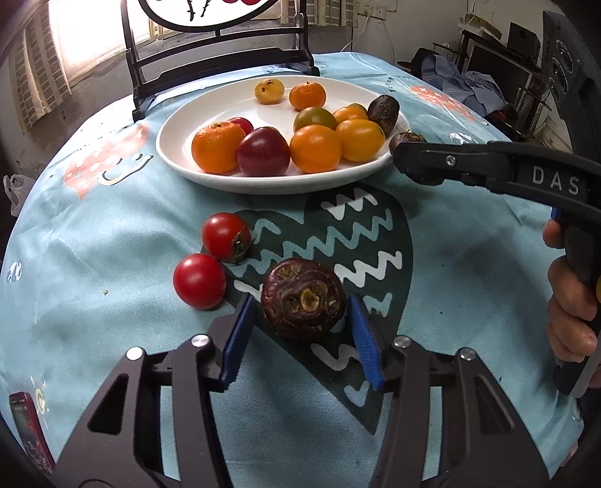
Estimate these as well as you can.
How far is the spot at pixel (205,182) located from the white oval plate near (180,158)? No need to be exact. They're about 7 cm apart.
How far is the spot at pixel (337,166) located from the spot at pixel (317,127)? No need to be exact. They're about 4 cm apart.
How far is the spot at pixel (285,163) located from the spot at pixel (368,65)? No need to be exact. They're about 50 cm apart.
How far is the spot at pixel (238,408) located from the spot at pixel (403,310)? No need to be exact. They're about 11 cm apart.
